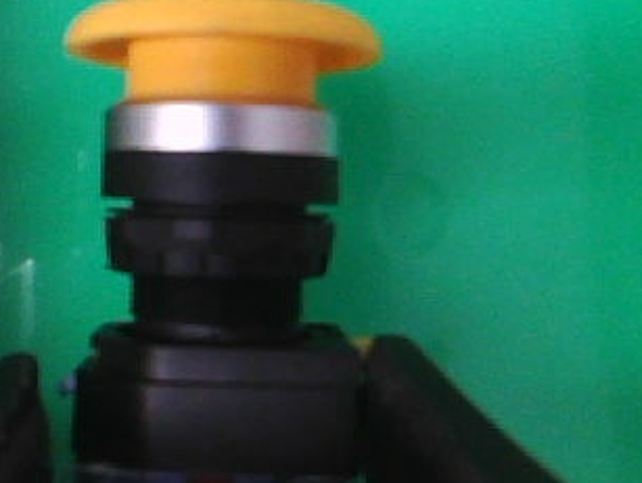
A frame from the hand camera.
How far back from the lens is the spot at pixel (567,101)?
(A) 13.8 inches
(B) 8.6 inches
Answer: B
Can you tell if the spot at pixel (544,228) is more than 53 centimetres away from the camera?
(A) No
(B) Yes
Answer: A
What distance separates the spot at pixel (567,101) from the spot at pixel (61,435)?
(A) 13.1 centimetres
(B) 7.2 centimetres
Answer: A
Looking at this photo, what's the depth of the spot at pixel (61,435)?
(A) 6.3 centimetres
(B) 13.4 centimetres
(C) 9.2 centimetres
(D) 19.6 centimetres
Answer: B
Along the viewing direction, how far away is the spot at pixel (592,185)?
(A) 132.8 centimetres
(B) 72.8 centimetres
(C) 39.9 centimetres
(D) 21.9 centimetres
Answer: D
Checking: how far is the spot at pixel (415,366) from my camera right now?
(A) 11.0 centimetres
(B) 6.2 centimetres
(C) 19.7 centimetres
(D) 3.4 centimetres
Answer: A
